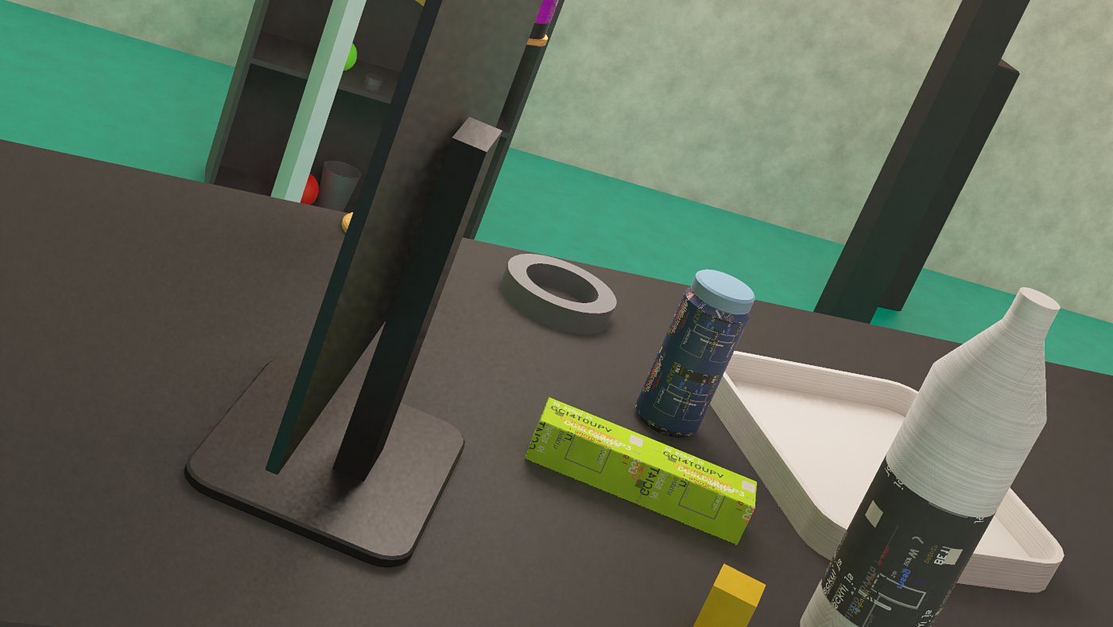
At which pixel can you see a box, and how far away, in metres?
(642,471), 1.342 metres

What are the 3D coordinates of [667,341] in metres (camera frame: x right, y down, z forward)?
(0.097, 0.025, 1.464)

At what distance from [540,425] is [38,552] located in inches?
17.32

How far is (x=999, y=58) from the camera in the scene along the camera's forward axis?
3.12 meters

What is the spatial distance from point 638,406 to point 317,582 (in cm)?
45.9

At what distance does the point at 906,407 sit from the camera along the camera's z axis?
1708 millimetres

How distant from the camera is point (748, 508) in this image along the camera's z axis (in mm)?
1340

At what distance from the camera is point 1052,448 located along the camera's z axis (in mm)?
1791

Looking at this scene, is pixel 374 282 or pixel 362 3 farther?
pixel 362 3

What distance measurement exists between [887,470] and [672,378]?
290mm

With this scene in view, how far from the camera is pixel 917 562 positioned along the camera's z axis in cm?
119.9

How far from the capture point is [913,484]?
118.6 cm

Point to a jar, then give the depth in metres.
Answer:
(695, 353), 1.444 metres

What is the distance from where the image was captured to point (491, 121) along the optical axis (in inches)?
53.03

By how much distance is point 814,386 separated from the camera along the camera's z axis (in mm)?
1671

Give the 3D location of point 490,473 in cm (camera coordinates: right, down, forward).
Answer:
(-5.2, 12.6, 131.3)

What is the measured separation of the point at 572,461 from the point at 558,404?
53 millimetres

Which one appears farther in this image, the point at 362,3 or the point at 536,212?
the point at 536,212

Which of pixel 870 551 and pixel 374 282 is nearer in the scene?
pixel 374 282
